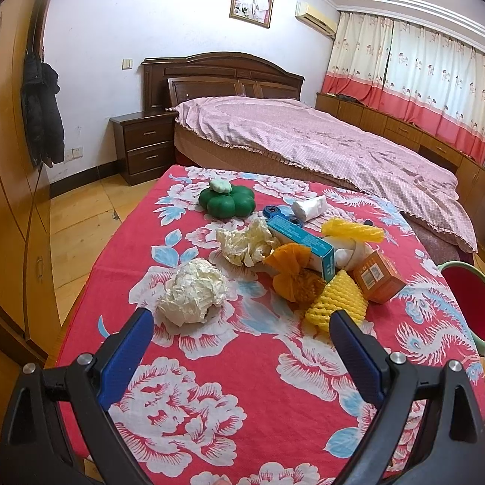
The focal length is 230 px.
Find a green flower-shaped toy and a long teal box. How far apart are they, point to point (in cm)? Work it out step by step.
Green flower-shaped toy: pixel (223, 199), depth: about 35.4 cm
Long teal box: pixel (285, 231), depth: about 25.0 cm
Gap in the image plane: about 9.6 cm
Depth gap = 35.4 - 25.0 = 10.4 cm
Total distance = sqrt(gap in the image plane^2 + depth gap^2) = sqrt(9.6^2 + 10.4^2) = 14.2 cm
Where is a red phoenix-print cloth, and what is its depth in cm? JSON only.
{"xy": [248, 396], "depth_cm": 16.9}
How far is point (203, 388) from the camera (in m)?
0.170
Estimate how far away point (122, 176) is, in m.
1.635
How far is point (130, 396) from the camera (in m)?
0.152
